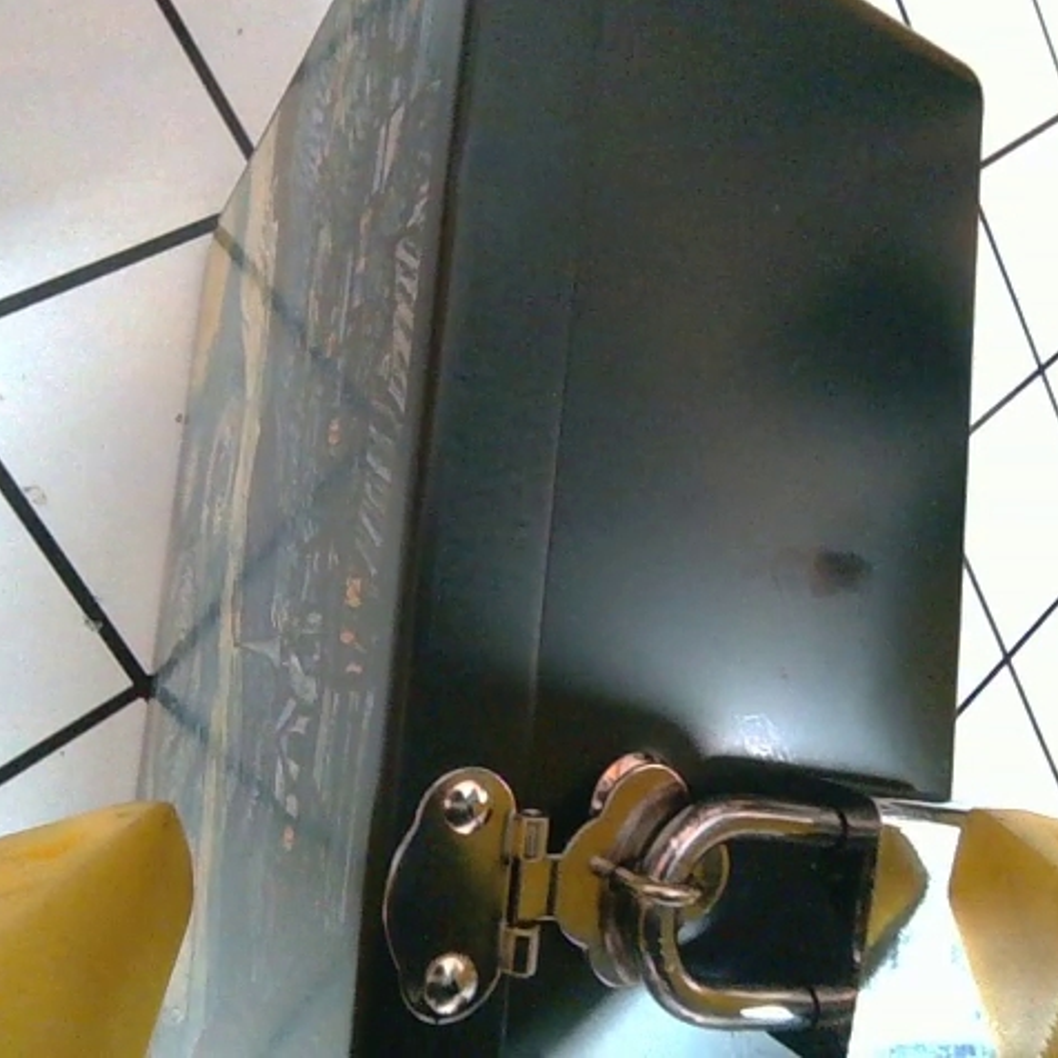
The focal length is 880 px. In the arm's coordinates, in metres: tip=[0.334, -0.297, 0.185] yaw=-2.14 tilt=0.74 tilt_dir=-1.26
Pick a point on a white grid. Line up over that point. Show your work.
White grid: at (52, 147)
Spot straight below the gripper: (571, 849)
Error right in the picture ≈ -0.055 m
Error up in the picture ≈ 0.143 m
Picture right, in the arm's axes = (cos(yaw), sin(yaw)) = (cos(-2.14), sin(-2.14)) = (-0.539, -0.842)
Picture up, in the arm's axes = (-sin(yaw), cos(yaw)) = (0.842, -0.539)
Move = error right · picture right + error up · picture up = -0.055 · (-0.539, -0.842) + 0.143 · (0.842, -0.539) = (0.150, -0.031) m
New position = tip + move = (0.334, -0.297) + (0.150, -0.031) = (0.484, -0.328) m
Length of the move = √(0.150² + (-0.031)²) = 0.153 m
Already lined up (within 0.02 m)? 0.153 ≥ 0.02, so no
